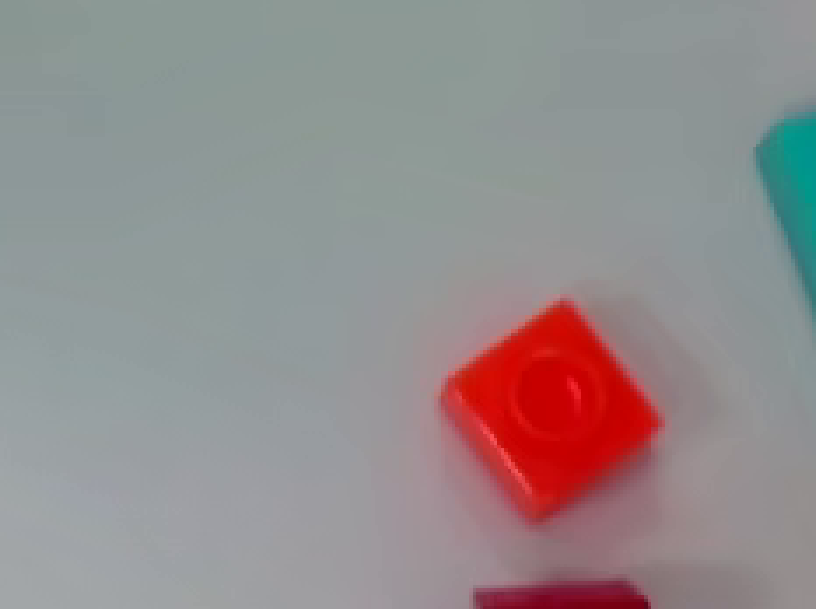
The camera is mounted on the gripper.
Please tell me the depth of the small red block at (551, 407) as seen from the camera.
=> 20.3 cm
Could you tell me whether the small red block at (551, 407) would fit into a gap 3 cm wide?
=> Yes
